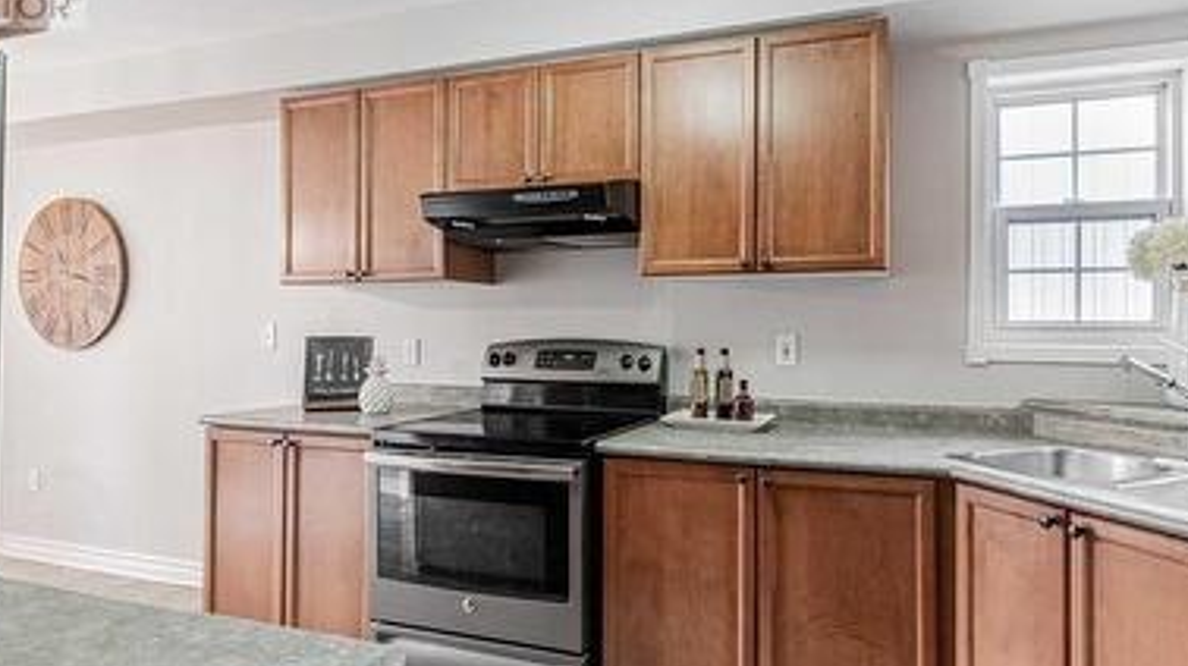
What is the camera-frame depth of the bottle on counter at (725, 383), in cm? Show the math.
Edge pixels: (724, 347), (723, 420)
Actual size across the line of sight ≈ 25.6 cm
Apparent size = √((724 − 723)² + (420 − 347)²) = 73 px
Focal length ≈ 750 px
Distance = focal length × actual size ÷ apparent size = 750 × 25.6 ÷ 73 = 263.0 cm
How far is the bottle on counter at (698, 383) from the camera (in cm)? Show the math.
Edge pixels: (700, 347), (700, 418)
Actual size across the line of sight ≈ 25.4 cm
Apparent size = 418 − 347 = 71 px
Distance = focal length × actual size ÷ apparent size = 750 × 25.4 ÷ 71 = 268.3 cm
